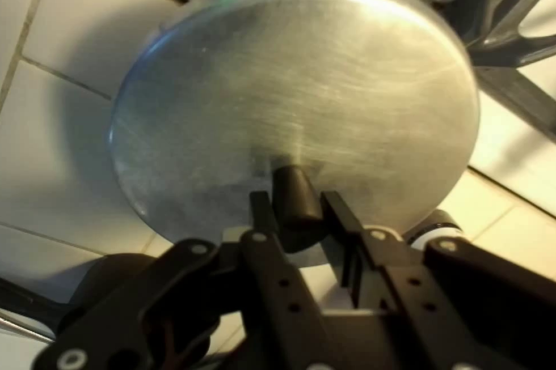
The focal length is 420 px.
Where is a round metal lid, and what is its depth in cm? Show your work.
Location: (303, 71)
Edge pixels: (113, 114), (477, 94)
Apparent size = √((477 - 113)² + (114 - 94)²) = 365 px
True size ≈ 13.7 cm
Distance = focal length · true size / apparent size = 420 · 13.7 / 365 = 15.8 cm
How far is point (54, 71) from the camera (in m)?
0.210
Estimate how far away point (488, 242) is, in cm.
32.9
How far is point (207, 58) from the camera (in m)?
0.144
